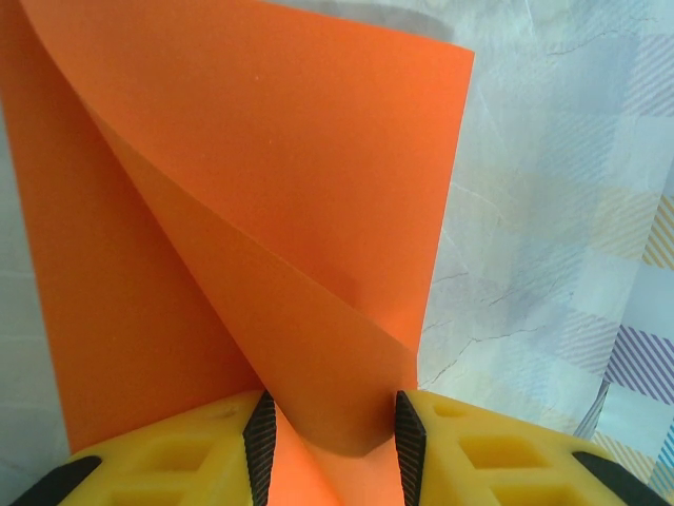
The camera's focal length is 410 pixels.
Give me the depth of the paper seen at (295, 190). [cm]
That's 8.0cm.
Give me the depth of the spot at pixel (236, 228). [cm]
That's 7.0cm.
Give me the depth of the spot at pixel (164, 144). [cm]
That's 6.0cm.
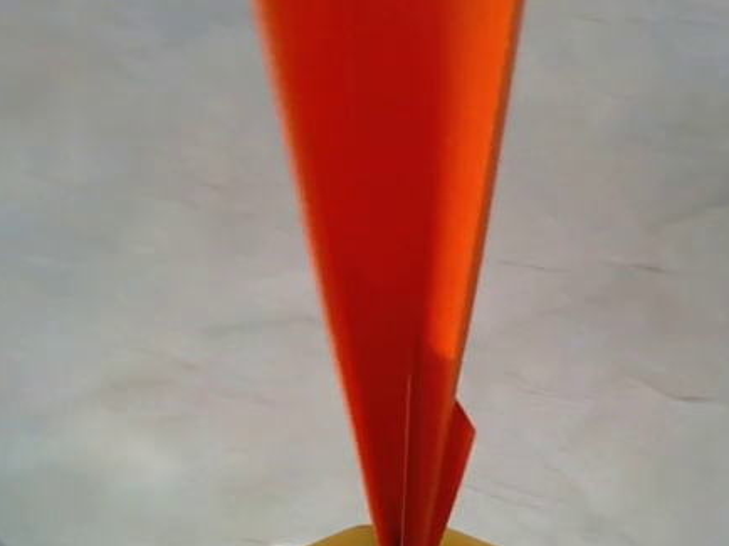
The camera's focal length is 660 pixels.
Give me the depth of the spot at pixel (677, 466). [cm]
That's 24.3cm.
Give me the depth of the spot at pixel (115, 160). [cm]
That's 42.7cm.
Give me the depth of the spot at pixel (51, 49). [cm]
That's 48.9cm.
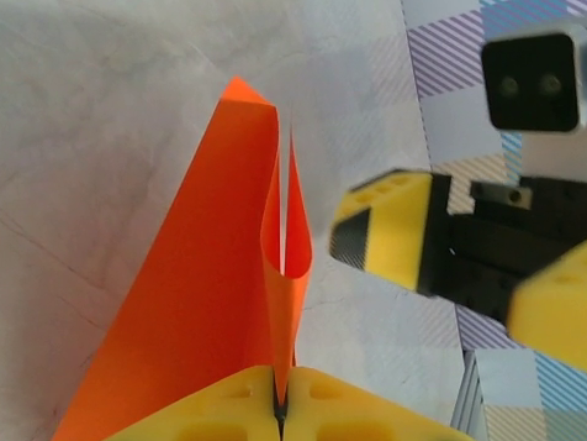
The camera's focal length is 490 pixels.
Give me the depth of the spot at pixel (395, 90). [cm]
That's 47.7cm.
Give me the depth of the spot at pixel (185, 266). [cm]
That's 14.3cm.
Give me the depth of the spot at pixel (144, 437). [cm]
That's 6.4cm.
